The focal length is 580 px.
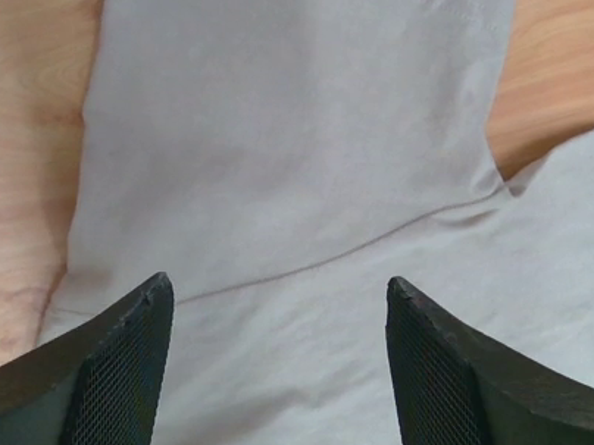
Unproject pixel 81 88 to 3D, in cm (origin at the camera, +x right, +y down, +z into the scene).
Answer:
(-8.3, -5.1, 21.6)

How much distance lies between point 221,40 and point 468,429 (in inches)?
7.30

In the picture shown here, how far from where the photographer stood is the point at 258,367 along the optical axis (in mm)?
277

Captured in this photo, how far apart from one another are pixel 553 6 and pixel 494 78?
5.3cm

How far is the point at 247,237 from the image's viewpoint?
256 millimetres

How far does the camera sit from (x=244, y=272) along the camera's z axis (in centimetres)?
26.0

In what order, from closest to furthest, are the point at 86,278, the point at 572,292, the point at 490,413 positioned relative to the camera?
the point at 490,413 → the point at 86,278 → the point at 572,292

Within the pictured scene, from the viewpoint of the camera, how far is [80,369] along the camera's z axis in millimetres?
85

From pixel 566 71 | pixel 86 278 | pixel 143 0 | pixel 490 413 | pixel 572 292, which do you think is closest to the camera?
pixel 490 413

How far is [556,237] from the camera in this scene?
0.323 metres

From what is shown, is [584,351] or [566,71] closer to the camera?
[566,71]

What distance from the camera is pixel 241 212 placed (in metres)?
0.252

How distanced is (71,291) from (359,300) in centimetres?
13.5

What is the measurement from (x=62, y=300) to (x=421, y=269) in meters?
0.171

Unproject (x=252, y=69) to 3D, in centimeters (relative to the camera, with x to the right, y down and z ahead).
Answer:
(-1.9, -6.3, 23.6)

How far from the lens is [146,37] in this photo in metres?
0.218

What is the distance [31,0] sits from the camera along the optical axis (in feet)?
0.662

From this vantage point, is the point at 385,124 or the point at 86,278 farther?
the point at 385,124

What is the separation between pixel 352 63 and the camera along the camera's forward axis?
0.822 ft

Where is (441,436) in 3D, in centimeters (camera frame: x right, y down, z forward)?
(2.4, 3.6, 9.8)

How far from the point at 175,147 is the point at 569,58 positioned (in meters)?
0.206

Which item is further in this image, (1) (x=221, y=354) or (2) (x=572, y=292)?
(2) (x=572, y=292)

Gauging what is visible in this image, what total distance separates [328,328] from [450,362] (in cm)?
19.4
